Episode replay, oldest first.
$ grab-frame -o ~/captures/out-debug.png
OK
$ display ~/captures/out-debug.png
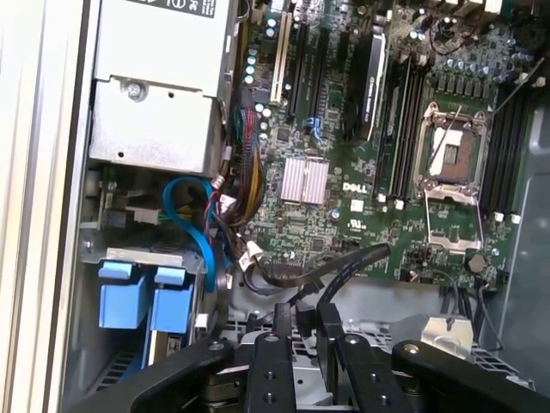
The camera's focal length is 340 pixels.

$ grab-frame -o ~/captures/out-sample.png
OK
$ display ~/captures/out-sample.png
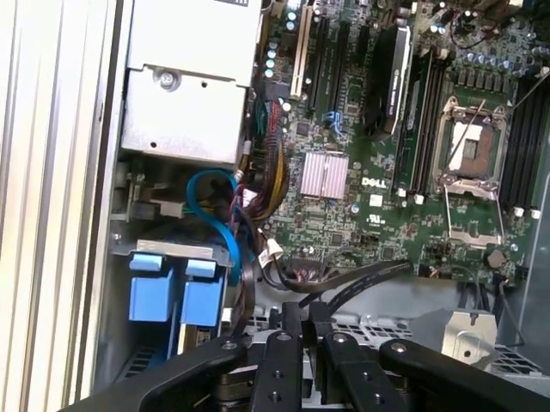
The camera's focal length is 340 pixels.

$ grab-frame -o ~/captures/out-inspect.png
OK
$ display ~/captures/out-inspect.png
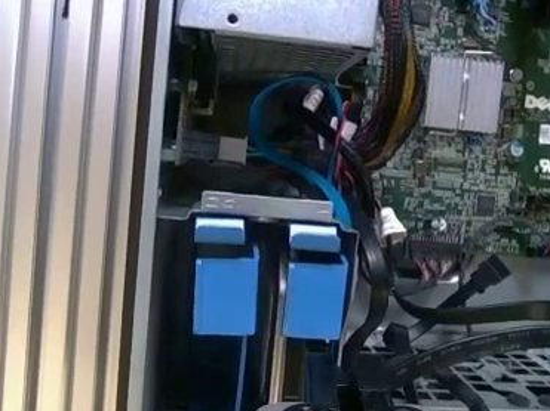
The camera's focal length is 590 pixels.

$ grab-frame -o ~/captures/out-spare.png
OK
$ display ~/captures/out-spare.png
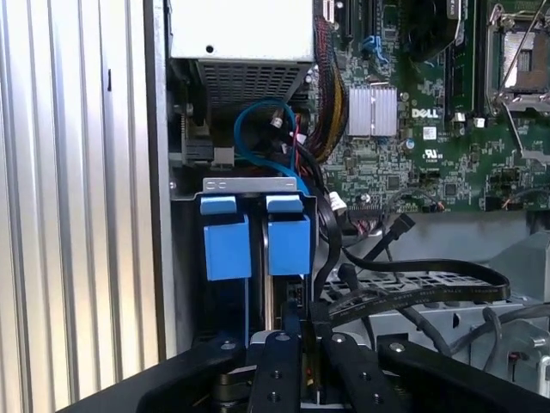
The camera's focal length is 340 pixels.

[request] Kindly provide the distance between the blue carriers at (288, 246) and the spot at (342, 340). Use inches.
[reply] 2.3
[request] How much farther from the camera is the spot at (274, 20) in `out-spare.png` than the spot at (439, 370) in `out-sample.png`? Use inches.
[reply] 1.9
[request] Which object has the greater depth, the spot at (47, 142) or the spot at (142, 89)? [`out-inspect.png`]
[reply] spot at (47, 142)
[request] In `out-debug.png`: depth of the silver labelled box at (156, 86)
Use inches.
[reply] 7.2
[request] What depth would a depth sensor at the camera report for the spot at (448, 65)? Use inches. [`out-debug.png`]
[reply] 13.4
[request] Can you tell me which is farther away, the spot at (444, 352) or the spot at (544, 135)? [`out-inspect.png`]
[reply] spot at (544, 135)
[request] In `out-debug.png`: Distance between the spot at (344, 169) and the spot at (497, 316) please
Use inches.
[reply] 9.7
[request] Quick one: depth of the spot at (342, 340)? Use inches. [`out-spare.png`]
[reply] 4.5
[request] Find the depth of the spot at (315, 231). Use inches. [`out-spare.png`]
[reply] 7.0
